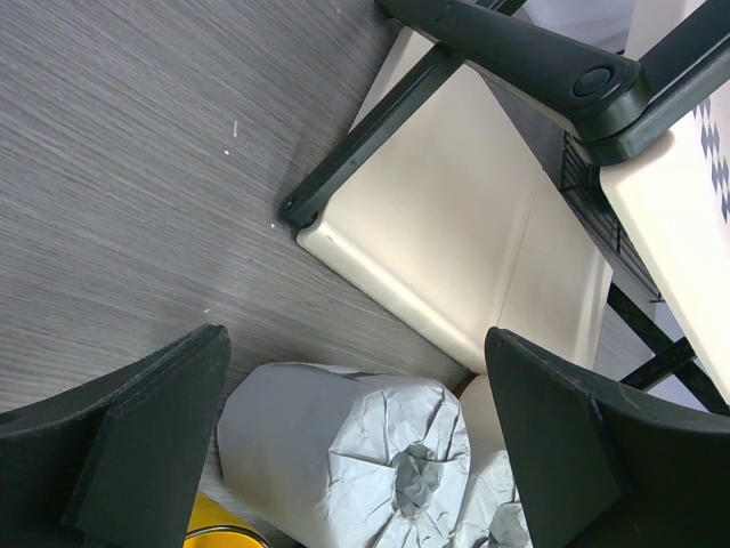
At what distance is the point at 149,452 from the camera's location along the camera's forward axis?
0.306 feet

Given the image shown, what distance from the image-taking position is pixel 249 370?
0.950 ft

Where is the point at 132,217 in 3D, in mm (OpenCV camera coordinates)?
(-129, -33, 246)

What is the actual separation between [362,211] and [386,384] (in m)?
0.14

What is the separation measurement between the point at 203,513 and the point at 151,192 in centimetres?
17.0

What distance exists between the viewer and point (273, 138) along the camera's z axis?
12.07 inches

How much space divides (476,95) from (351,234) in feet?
0.71

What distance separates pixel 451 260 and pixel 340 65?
0.602ft

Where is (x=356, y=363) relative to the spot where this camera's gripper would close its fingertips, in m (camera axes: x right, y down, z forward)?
(-0.004, 0.050, 0.201)

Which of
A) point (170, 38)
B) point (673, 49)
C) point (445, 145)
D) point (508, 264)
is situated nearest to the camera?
point (673, 49)

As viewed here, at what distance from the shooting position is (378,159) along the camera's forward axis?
33.8 centimetres

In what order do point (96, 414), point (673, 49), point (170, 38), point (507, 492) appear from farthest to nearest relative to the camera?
point (507, 492) > point (170, 38) > point (673, 49) > point (96, 414)

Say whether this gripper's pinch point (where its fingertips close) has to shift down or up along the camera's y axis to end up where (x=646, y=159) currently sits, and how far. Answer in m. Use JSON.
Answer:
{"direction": "up", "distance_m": 0.057}

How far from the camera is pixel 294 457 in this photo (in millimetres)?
209

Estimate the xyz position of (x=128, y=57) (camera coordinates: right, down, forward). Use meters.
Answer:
(-0.132, -0.122, 0.246)

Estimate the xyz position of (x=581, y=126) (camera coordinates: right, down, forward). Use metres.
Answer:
(0.070, -0.049, 0.145)

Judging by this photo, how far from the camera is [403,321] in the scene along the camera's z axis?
0.38 meters

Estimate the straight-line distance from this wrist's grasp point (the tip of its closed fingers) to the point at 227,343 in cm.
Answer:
4.3

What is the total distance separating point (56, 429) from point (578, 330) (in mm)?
591

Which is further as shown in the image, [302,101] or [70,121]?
[302,101]

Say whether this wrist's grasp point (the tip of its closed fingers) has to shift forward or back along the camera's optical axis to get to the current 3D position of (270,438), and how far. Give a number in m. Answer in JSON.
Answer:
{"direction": "forward", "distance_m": 0.078}

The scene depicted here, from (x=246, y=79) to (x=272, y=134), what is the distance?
3.8cm

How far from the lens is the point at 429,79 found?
0.858ft

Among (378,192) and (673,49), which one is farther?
(378,192)

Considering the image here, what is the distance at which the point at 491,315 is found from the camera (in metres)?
0.43

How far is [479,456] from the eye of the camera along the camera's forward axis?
281 mm

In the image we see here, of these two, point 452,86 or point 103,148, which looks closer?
point 103,148
